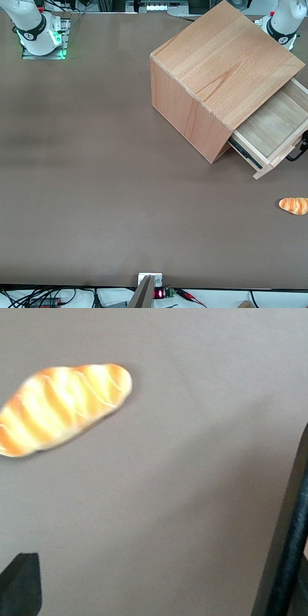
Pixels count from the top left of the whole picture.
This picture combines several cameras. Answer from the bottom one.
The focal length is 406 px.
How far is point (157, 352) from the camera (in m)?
0.388
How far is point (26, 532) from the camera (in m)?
0.362
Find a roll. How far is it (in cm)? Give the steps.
Location: (59, 408)
Endpoints: (35, 373), (75, 437)
Size in the image = √((75 − 35)² + (437 − 373)²) = 75 px
True size ≈ 6.5 cm
Depth = focal length × true size ÷ size in the image = 406 × 6.5 ÷ 75 = 35.2 cm
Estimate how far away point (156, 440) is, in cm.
38.0
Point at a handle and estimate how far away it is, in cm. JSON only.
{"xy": [301, 495], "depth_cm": 12.4}
